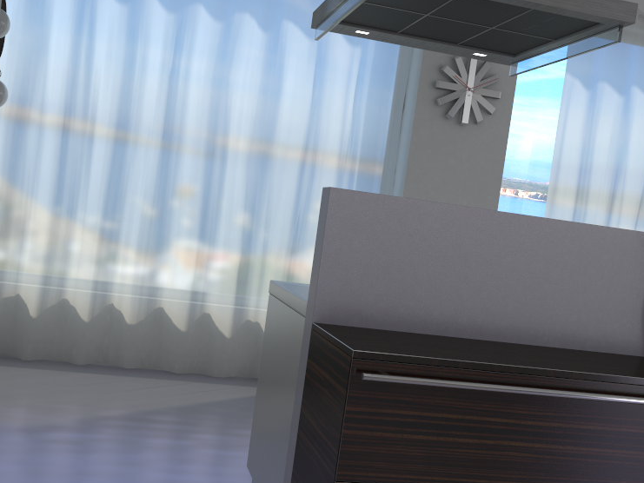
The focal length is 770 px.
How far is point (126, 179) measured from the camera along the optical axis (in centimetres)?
522

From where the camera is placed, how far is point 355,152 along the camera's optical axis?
18.4 ft

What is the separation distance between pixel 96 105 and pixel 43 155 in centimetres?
49

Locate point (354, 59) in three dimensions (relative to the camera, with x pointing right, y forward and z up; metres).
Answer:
(0.23, 5.51, 1.29)

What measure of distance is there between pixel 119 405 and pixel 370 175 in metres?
2.42

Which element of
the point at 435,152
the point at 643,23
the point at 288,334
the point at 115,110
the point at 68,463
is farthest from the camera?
the point at 643,23

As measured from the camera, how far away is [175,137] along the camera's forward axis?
528 cm

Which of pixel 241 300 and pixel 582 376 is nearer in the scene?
pixel 582 376

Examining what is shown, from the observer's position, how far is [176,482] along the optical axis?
3245mm

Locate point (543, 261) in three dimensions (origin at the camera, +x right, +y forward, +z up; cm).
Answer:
(77, 271, -7)

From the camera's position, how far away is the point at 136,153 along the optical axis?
5229 millimetres

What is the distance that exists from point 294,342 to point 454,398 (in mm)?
758

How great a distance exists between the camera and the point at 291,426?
8.58 feet

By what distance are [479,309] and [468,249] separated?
0.21m

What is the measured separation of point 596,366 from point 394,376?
2.45ft

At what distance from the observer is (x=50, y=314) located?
16.8 feet

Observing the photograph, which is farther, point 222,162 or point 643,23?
point 643,23

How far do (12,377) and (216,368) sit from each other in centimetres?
138

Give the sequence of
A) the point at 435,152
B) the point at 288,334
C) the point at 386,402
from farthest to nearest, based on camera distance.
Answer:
the point at 435,152 > the point at 288,334 > the point at 386,402

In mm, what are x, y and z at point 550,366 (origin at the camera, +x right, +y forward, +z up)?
(666, 2267, -365)

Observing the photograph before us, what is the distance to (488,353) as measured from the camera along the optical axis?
2363 millimetres

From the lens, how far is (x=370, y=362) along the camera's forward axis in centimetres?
208
